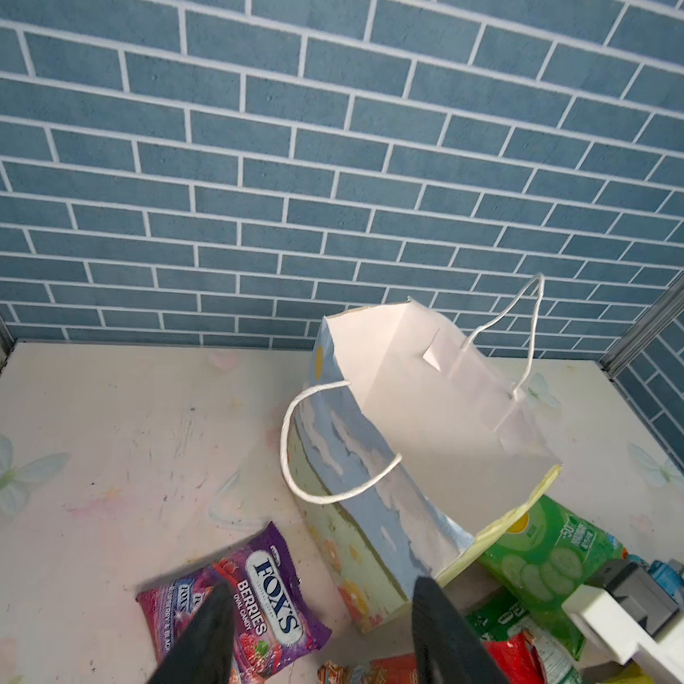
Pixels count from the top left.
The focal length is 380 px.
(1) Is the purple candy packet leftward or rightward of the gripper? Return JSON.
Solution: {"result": "left"}
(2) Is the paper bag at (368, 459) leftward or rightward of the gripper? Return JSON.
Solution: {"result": "right"}
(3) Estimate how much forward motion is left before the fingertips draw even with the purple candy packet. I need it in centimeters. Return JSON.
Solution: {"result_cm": 17.3}
